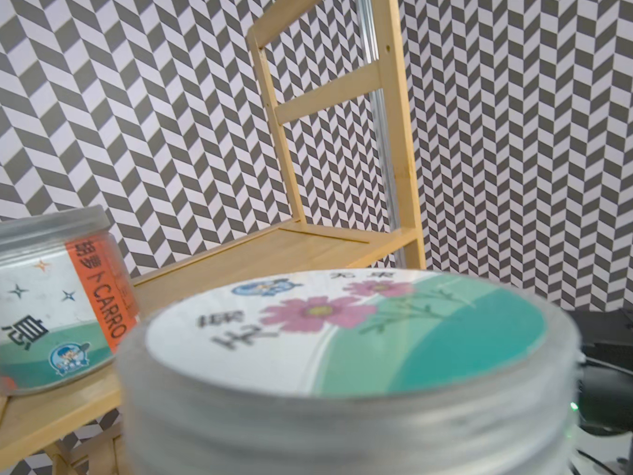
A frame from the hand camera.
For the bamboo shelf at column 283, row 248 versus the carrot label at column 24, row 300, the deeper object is the bamboo shelf.
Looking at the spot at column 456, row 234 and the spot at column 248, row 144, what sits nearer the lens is the spot at column 248, row 144.
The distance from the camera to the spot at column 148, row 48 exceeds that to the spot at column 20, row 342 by 33.7 centimetres.
